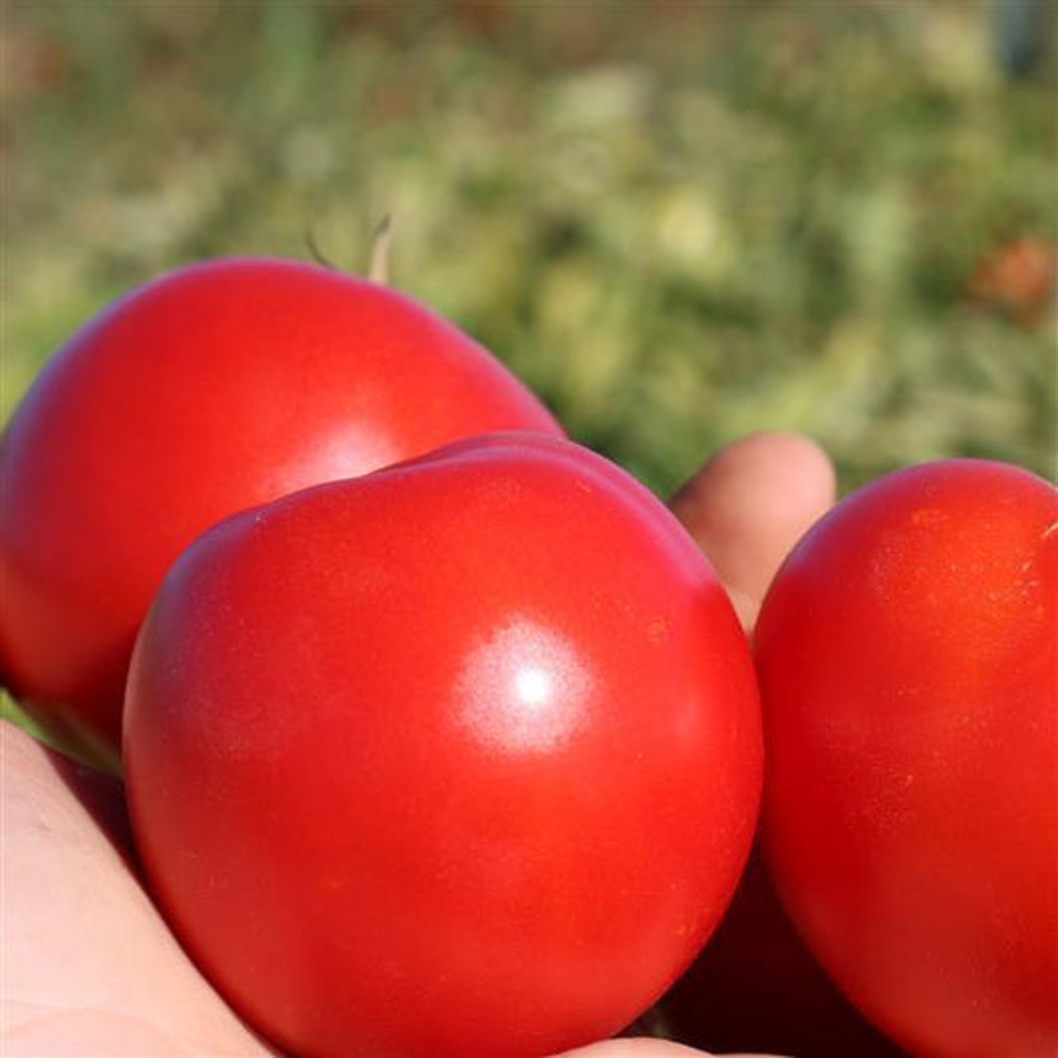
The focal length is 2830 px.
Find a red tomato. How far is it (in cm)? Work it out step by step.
Location: (924, 753)
Edge pixels: (912, 473), (935, 1051)
Size in the image = sqrt((935 - 912)^2 + (1051 - 473)^2) = 578 px
Actual size ≈ 5.8 cm
Distance from the camera = focal length * actual size / size in the image = 2830 * 5.8 / 578 = 28.4 cm
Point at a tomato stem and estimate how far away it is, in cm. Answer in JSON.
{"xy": [382, 251], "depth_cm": 34.9}
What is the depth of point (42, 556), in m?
0.318
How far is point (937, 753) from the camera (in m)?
0.279
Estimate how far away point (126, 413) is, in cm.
31.6
